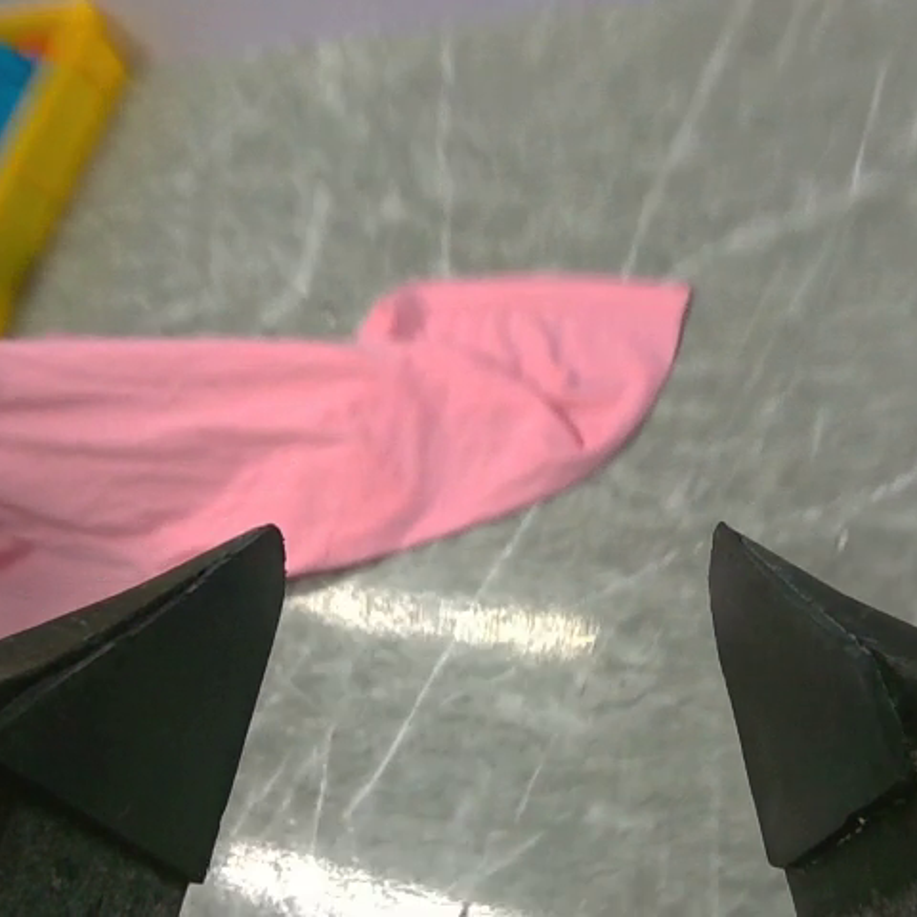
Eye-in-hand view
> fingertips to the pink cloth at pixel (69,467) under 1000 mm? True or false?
true
